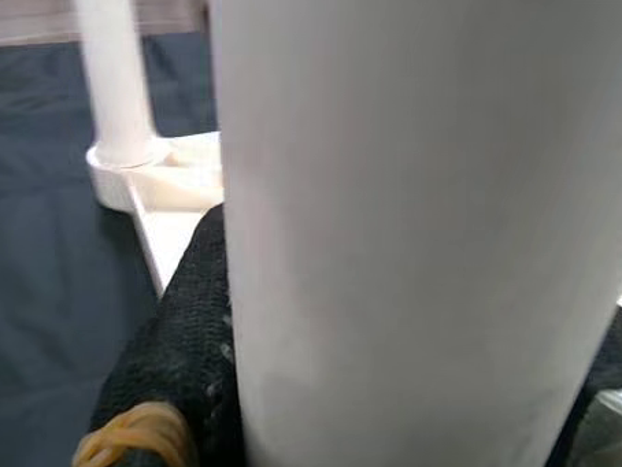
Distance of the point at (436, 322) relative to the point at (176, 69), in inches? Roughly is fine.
23 in
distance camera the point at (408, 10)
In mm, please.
53 mm
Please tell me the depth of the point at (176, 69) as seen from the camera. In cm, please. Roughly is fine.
59 cm
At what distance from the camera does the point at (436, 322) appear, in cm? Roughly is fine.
6 cm
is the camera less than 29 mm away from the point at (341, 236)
nope
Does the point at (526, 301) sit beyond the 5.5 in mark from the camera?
nope
